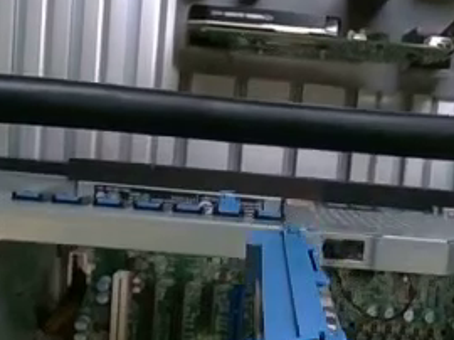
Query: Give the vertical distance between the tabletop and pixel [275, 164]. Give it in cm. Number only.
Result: 0.0
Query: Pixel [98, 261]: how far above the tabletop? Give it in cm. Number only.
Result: 2.4
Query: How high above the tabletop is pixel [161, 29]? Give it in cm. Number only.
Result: 0.0
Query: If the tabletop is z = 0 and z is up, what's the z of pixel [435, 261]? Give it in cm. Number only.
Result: 17.2
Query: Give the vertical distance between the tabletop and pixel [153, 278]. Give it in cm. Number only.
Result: 2.1
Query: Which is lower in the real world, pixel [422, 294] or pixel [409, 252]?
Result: pixel [422, 294]
